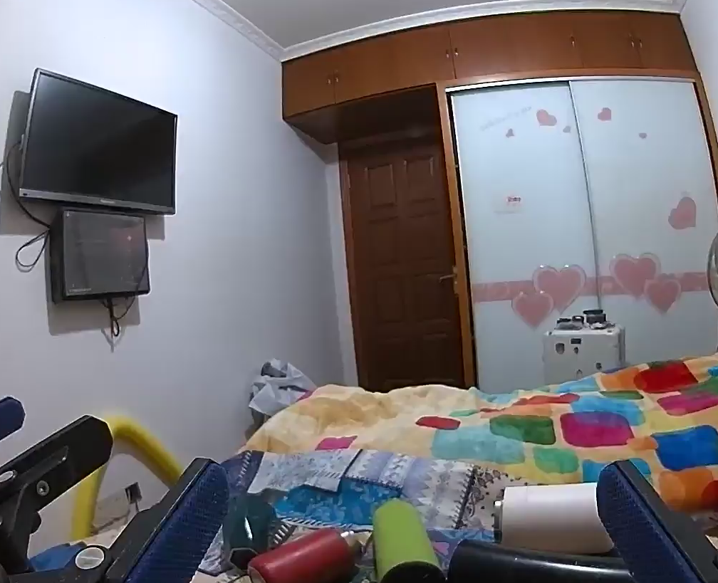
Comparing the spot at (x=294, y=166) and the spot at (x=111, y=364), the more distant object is the spot at (x=294, y=166).
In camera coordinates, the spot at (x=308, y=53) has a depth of 2.61 m.
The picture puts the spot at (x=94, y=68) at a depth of 1.30 m.
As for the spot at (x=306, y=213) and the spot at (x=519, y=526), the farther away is the spot at (x=306, y=213).
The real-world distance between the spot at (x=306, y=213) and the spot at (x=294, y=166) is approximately 0.33 m.
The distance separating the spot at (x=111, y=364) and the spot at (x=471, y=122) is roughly 2.12 m.
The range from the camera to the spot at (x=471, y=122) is 2.29 m.
